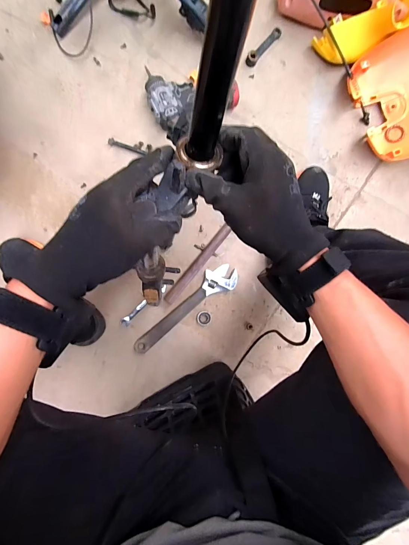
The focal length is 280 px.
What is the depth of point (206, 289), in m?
0.66
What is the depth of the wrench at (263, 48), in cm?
70.3
